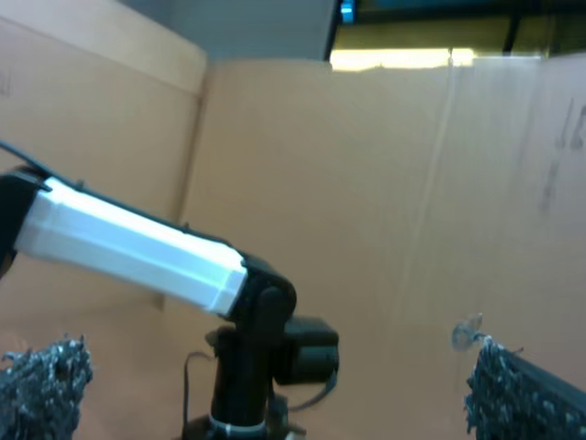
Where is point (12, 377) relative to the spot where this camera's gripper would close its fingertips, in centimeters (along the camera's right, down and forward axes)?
(-4.8, -0.6, -2.6)

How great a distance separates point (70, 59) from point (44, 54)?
1.95 inches

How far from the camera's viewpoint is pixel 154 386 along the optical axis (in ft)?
2.70

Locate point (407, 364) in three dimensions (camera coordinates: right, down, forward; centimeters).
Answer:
(21.3, 27.0, 74.4)

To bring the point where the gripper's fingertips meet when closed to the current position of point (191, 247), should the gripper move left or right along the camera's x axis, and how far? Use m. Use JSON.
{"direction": "left", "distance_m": 0.085}

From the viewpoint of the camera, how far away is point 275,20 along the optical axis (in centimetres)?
185.0

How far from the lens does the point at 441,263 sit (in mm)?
719

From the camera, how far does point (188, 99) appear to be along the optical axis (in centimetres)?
105.4

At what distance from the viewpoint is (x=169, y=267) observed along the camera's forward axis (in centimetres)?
33.1

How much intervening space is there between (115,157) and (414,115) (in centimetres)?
69.1

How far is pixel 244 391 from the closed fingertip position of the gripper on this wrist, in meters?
0.32

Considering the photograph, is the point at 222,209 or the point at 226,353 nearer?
the point at 226,353

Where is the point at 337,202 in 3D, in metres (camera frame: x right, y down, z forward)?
(0.093, -0.038, 0.840)

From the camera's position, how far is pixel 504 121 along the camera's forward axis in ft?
2.19

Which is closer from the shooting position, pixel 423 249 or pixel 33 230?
pixel 33 230

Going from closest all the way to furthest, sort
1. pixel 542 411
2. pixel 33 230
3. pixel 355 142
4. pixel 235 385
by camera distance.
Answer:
pixel 542 411
pixel 33 230
pixel 235 385
pixel 355 142

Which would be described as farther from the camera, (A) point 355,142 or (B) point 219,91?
(B) point 219,91

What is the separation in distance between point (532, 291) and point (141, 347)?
85.3 cm

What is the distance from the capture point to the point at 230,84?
1.03m

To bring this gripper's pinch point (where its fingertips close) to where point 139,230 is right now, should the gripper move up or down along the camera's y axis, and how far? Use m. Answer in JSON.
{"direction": "up", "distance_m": 0.026}

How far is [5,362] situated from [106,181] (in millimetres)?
437

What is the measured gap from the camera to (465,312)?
2.269 feet

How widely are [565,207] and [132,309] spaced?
110.3 cm

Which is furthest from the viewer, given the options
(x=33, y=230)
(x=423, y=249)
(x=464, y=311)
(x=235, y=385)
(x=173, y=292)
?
(x=423, y=249)

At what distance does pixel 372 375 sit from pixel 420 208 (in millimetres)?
339

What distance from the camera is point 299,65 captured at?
0.90 metres

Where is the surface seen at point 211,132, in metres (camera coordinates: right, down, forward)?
(-0.220, -0.236, 1.063)
